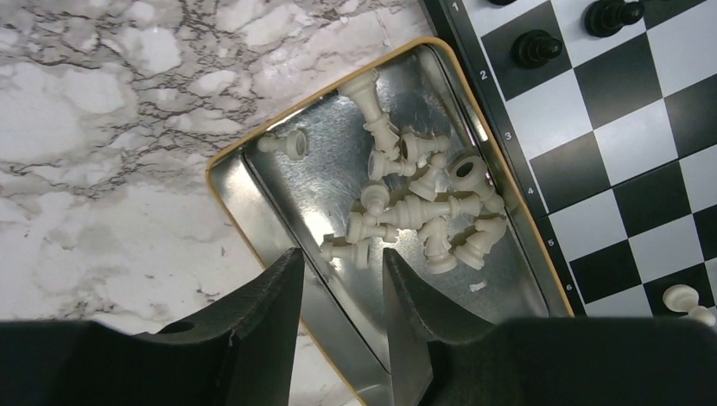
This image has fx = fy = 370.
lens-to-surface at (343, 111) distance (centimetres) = 19.4
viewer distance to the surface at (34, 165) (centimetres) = 21.8
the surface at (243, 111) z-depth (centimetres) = 19.9
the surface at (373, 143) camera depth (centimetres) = 19.9
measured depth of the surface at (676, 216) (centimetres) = 18.8
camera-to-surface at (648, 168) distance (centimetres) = 18.0
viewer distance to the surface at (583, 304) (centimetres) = 21.1
